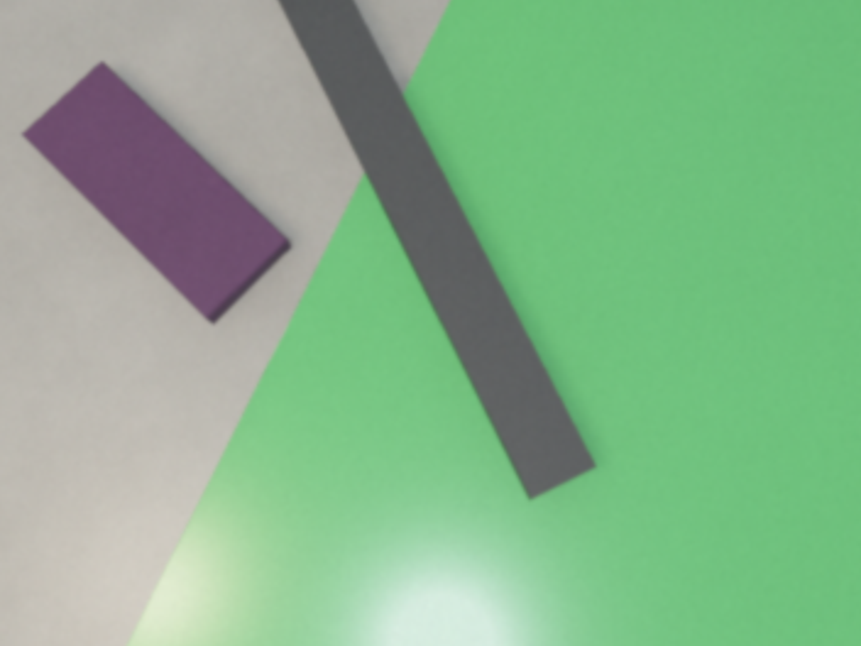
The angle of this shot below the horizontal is 80 degrees.
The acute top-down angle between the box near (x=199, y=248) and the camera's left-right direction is 44 degrees.
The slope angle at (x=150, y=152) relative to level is 0 degrees.
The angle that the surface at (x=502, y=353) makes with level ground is 0 degrees.
